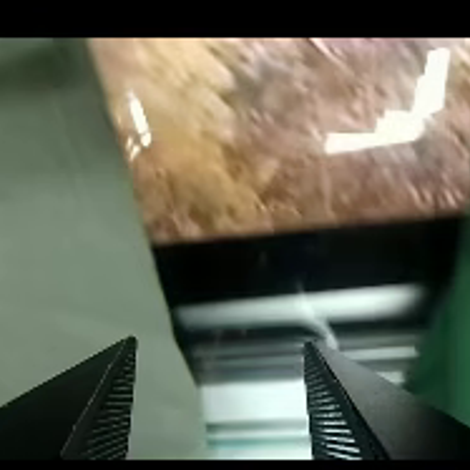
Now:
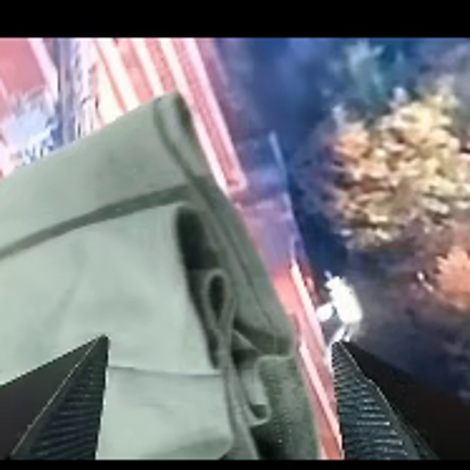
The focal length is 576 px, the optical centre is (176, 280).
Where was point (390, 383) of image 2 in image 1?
on the gripper
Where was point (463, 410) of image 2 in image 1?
on the gripper
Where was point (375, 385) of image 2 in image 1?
on the gripper
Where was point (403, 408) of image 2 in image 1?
on the gripper
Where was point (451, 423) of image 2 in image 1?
on the gripper
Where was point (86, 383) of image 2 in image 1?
on the gripper
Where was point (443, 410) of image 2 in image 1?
on the gripper
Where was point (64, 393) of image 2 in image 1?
on the gripper
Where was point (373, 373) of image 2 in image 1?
on the gripper
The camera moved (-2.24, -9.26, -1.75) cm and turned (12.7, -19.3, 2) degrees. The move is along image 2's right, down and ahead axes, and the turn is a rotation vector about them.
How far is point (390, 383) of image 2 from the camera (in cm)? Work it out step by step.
Same point in image 1: it moves with the camera, so can't triangulate
Depth by eye: about 14.3 cm
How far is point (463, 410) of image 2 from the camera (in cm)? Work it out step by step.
Same point in image 1: it moves with the camera, so can't triangulate
Depth by eye: about 12.4 cm
